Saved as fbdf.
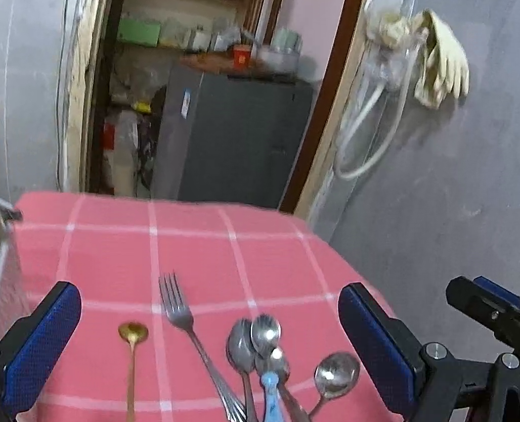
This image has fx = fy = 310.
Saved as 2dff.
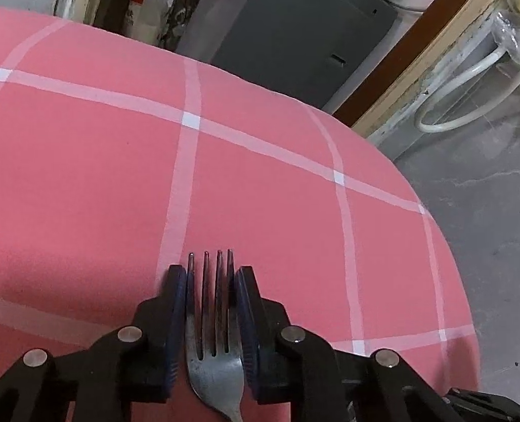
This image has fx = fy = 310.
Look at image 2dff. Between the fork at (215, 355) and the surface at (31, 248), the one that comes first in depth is the surface at (31, 248).
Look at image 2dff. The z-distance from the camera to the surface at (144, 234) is 11.6 centimeters.
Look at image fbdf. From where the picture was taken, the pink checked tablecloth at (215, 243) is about 38.2 centimeters away.
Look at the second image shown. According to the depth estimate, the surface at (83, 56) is 13.6 centimeters from the camera.
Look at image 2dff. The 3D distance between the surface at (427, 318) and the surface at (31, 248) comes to 23.4 centimeters.
